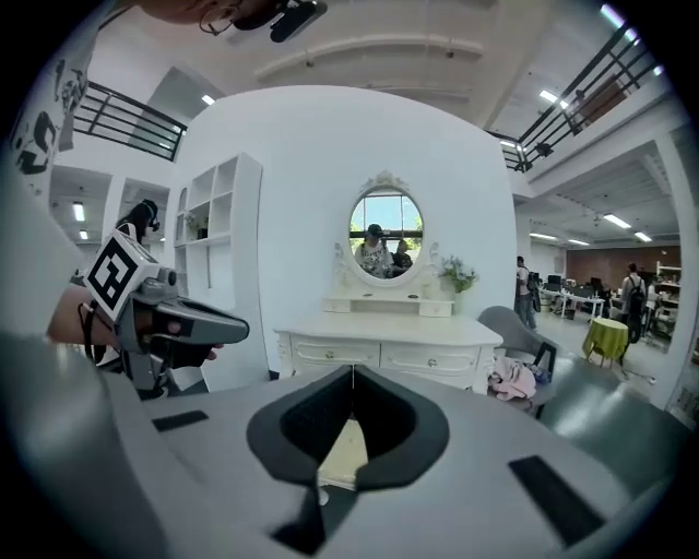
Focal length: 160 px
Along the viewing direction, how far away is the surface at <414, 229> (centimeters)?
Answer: 92.4 centimeters.
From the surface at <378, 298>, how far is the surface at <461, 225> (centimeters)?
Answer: Somewhere around 67.3 centimeters.
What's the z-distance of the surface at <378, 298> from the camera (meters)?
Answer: Depth: 0.932 meters.
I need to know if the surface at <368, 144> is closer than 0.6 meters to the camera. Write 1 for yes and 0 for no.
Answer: 0
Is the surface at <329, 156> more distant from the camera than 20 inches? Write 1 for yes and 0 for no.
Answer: 1
